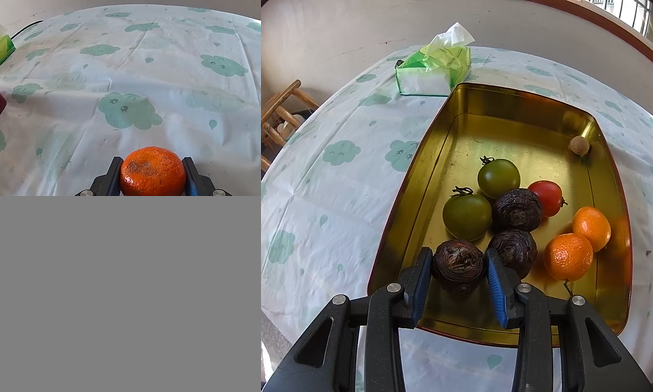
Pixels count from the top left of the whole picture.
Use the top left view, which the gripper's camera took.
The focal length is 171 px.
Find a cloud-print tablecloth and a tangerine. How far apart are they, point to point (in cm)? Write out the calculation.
Cloud-print tablecloth: pixel (181, 85), depth ≈ 17.5 cm
Tangerine: pixel (153, 177), depth ≈ 9.1 cm
Gap across the image ≈ 7.4 cm
Depth gap = 17.5 - 9.1 = 8.4 cm
Total distance = √(gap across the image² + depth gap²) = √(7.4² + 8.4²) = 11.2 cm
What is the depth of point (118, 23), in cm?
31.8
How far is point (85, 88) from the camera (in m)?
0.19
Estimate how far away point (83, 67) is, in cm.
21.9
